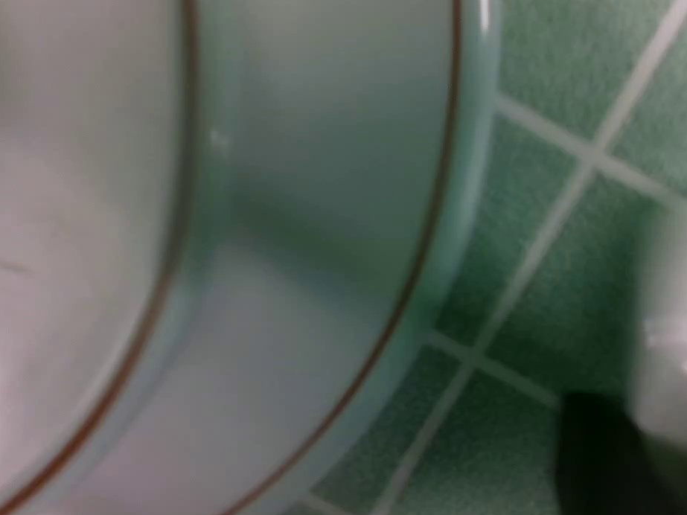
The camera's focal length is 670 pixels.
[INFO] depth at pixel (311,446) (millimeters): 125
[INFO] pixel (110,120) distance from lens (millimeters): 115
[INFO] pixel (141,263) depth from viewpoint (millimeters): 120
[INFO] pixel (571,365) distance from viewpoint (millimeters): 117
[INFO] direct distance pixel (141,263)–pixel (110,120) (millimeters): 24
